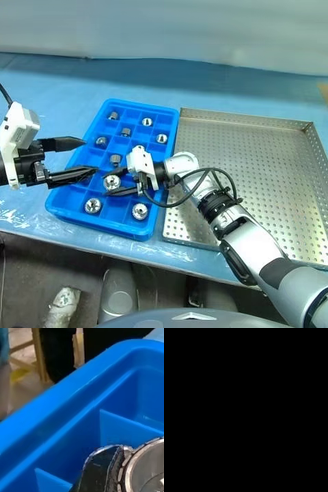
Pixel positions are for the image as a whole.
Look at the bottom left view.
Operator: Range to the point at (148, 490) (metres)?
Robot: approx. 0.080 m
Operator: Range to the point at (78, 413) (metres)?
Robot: approx. 0.158 m
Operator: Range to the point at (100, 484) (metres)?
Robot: approx. 0.073 m
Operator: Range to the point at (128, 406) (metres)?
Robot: approx. 0.195 m
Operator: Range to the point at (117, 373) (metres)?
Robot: approx. 0.183 m
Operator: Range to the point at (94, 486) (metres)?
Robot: approx. 0.073 m
